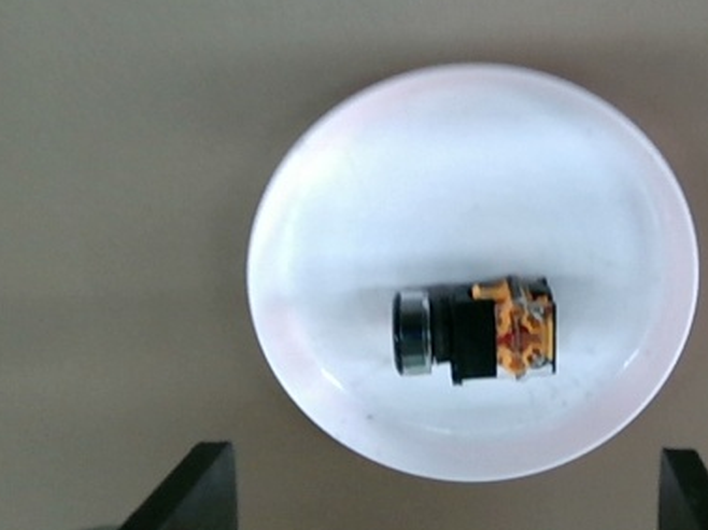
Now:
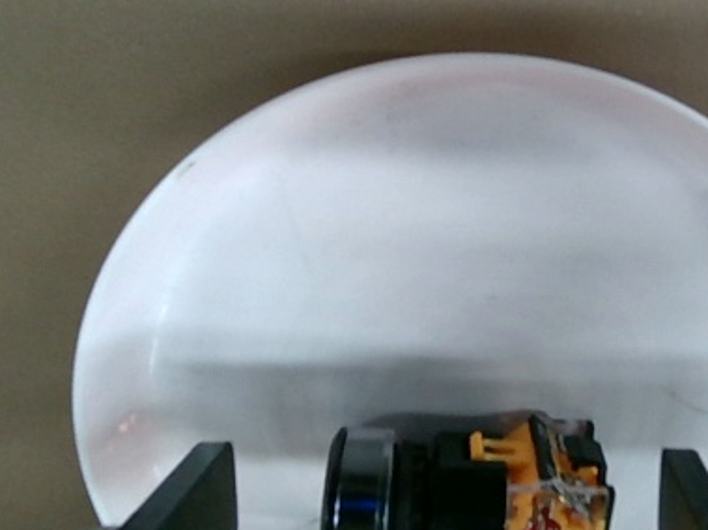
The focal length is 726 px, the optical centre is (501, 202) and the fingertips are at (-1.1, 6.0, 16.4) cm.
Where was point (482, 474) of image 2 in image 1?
[480, 303]
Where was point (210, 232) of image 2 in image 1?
[311, 186]
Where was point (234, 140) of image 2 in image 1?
[325, 129]
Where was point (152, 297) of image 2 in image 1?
[282, 228]
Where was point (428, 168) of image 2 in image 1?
[435, 137]
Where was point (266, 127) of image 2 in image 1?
[341, 120]
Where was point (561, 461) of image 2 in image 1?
[526, 295]
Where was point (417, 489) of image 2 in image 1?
[444, 318]
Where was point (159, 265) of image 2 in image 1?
[286, 208]
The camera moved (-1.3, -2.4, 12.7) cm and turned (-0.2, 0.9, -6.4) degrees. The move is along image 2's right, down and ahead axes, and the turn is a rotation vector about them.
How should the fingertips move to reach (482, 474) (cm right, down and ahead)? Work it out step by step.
Match in image 1: (480, 303)
Lens distortion: small
With the camera's turn undone = (480, 303) rotated by (0.2, -0.9, 6.4) degrees = (458, 297)
Parallax in y = 297 - 474 = -177 px
Pixels from centre = 297 - 202 = 95 px
Depth = (focal length * move down - pixels from centre * move ahead) / parallax = (726 * (-2.4) - 95 * 12.7) / (-177) = (-1742.4 - 1206.5) / (-177) = -2948.9 / (-177) = 16.7 cm
Right of the camera = (x - centre x) * depth / focal length = (482 - 501) * 16.7 / 726 = -0.4 cm
Down from the camera = (y - centre y) * depth / focal length = (474 - 202) * 16.7 / 726 = 6.3 cm
Offset = (right, down, depth) - fingertips = (-0.4, 6.3, 16.7) - (-1.1, 6.0, 16.4) = (0.7, 0.3, 0.3) cm
Between the fingers? yes
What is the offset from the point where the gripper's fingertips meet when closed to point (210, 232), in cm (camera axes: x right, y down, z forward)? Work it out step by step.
Match in image 1: (311, 186)
Lens distortion: small
With the camera's turn undone = (311, 186) rotated by (0.2, -0.9, 6.4) degrees = (302, 162)
Parallax in x = 302 - 210 = 92 px
Pixels from centre = 302 - 501 = -199 px
Depth = (focal length * move right - pixels from centre * move ahead) / parallax = (726 * (-1.3) - (-199) * 12.7) / 92 = (-943.8 - (-2527.3)) / 92 = 1583.5 / 92 = 17.2 cm
Right of the camera = (x - centre x) * depth / focal length = (210 - 501) * 17.2 / 726 = -6.9 cm
Down from the camera = (y - centre y) * depth / focal length = (232 - 202) * 17.2 / 726 = 0.7 cm
Offset = (right, down, depth) - fingertips = (-6.9, 0.7, 17.2) - (-1.1, 6.0, 16.4) = (-5.8, -5.3, 0.8) cm
Between the fingers? no
